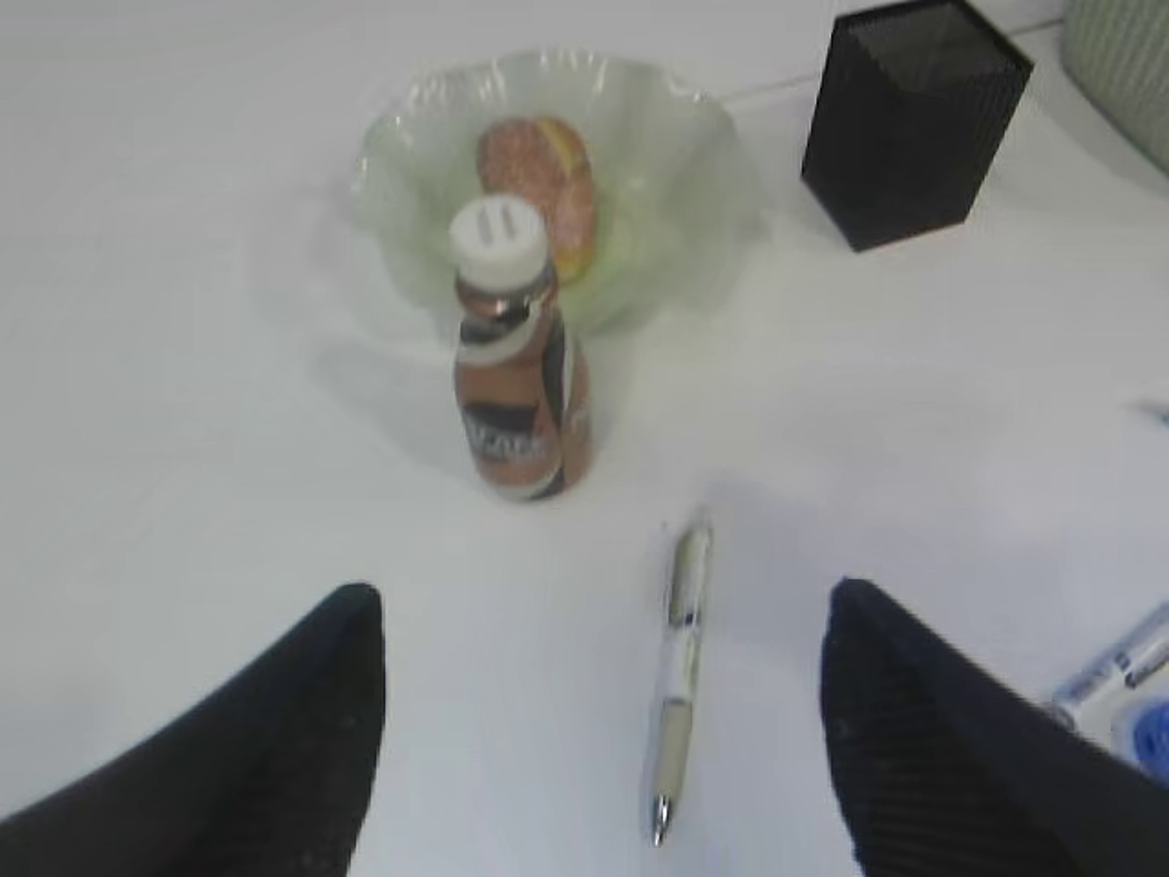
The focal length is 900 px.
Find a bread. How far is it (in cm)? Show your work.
Position in the image: (534, 159)
Edges: (498, 122), (594, 237)
Apparent size = sqrt((594 - 498)^2 + (237 - 122)^2) = 150 px
True size: about 8.1 cm
Distance = focal length * true size / apparent size = 900 * 8.1 / 150 = 48.6 cm
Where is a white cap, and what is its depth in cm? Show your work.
Position in the image: (497, 232)
Edges: (490, 196), (508, 291)
Apparent size = sqrt((508 - 490)^2 + (291 - 196)^2) = 97 px
True size: about 3.3 cm
Distance = focal length * true size / apparent size = 900 * 3.3 / 97 = 30.6 cm
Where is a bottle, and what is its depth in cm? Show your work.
Position in the image: (521, 375)
Edges: (457, 361), (567, 334)
Apparent size = sqrt((567 - 457)^2 + (361 - 334)^2) = 113 px
True size: about 4.4 cm
Distance = focal length * true size / apparent size = 900 * 4.4 / 113 = 35.0 cm
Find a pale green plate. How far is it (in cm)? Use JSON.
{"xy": [680, 192], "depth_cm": 51.7}
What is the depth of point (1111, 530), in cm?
41.4
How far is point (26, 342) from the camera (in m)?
0.489
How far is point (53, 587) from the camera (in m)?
0.409
